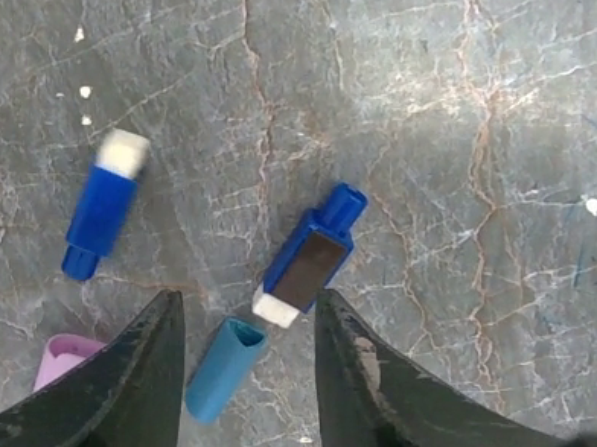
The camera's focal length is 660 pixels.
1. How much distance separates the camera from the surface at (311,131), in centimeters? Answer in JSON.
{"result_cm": 16.4}
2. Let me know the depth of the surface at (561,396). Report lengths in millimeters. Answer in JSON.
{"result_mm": 199}
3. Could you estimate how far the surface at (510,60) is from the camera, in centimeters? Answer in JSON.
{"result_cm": 15.9}
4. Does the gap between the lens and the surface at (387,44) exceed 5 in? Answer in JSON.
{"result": true}
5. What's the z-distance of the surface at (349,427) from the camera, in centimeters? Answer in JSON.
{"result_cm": 9.3}
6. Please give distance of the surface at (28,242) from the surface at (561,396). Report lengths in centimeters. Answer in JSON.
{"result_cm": 15.9}
